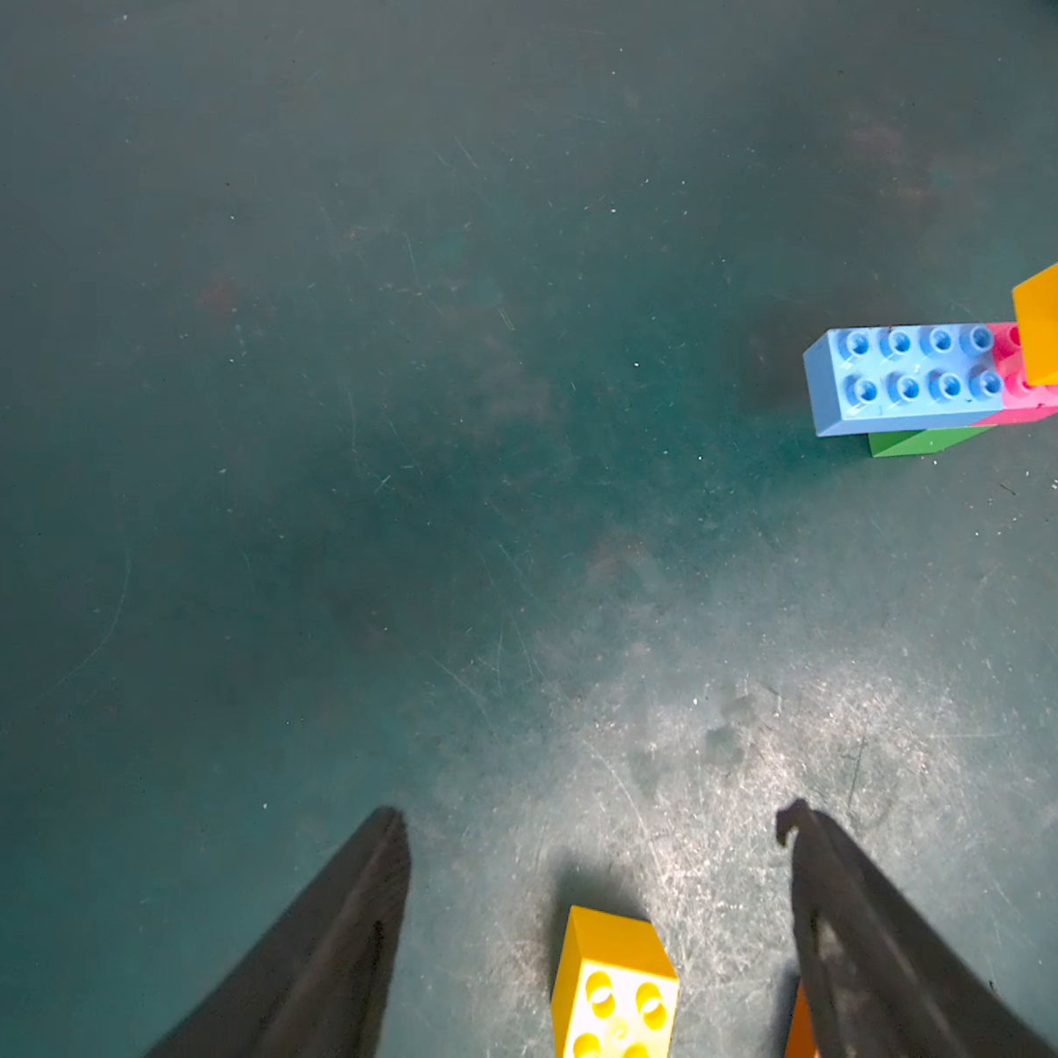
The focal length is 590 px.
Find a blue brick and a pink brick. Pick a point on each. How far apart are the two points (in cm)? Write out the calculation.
Blue brick: at (890, 380), depth: about 20.5 cm
Pink brick: at (1042, 406), depth: about 21.0 cm
Offset across the image: about 5.7 cm
Depth offset = 21.0 - 20.5 = 0.5 cm
Total distance = sqrt(offset across the image^2 + depth offset^2) = sqrt(5.7^2 + 0.5^2) = 5.7 cm
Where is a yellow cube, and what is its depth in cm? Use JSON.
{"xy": [614, 994], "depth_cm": 17.6}
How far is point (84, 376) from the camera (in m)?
0.226
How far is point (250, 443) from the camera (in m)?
0.229
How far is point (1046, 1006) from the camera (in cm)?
23.2
